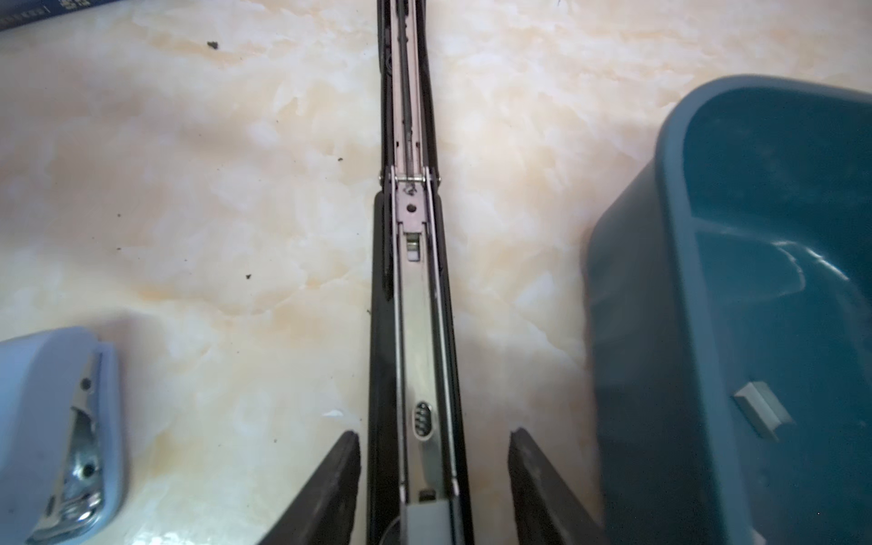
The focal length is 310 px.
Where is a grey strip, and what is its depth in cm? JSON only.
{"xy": [425, 521], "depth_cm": 8.2}
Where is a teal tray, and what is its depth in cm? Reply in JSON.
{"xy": [637, 330], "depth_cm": 9.5}
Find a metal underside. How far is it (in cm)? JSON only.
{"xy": [85, 445], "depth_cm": 10.0}
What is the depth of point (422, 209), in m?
0.120
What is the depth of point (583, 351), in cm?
13.6
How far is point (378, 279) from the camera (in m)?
0.133
